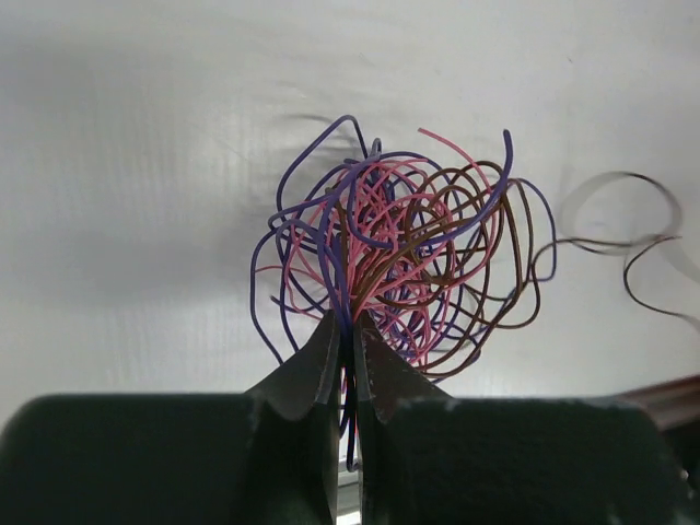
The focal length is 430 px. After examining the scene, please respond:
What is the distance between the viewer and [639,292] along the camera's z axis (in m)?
0.29

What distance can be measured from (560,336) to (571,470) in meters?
0.29

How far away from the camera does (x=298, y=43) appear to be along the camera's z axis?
0.592ft

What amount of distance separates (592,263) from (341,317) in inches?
8.58

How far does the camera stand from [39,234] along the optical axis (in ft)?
0.55

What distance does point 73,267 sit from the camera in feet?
0.57

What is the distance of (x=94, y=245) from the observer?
17.4 cm

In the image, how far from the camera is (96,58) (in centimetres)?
15.9

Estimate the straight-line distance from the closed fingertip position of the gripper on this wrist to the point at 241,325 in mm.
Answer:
70

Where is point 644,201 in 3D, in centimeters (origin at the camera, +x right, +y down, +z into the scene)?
(20.6, -4.8, 27.2)

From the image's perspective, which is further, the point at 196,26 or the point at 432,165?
the point at 432,165

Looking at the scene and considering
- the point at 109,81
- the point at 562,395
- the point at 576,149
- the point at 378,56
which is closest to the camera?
the point at 109,81

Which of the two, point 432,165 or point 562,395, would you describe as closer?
point 432,165

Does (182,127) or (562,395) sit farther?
(562,395)

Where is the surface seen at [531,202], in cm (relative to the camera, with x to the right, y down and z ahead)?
(11.4, -4.1, 24.3)

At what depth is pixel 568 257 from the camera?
26.3 cm

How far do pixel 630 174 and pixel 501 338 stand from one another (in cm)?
13.4

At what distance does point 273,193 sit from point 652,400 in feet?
1.14

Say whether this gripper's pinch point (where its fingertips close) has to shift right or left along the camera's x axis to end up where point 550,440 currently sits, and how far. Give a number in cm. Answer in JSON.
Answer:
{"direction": "right", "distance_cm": 1.7}

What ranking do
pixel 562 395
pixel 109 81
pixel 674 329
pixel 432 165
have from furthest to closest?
pixel 674 329 > pixel 562 395 > pixel 432 165 > pixel 109 81

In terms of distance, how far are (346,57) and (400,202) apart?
2.97 inches

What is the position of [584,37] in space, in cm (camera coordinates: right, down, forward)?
(13.8, -13.0, 22.6)

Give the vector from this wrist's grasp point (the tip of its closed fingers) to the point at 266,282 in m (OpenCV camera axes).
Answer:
(-0.031, -0.013, 0.054)

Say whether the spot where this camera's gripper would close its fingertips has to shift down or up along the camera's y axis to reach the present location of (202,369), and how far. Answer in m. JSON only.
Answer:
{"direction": "down", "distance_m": 0.028}

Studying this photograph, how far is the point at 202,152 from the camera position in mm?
179

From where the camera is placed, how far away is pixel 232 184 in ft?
0.61

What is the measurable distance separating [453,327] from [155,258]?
0.16 metres
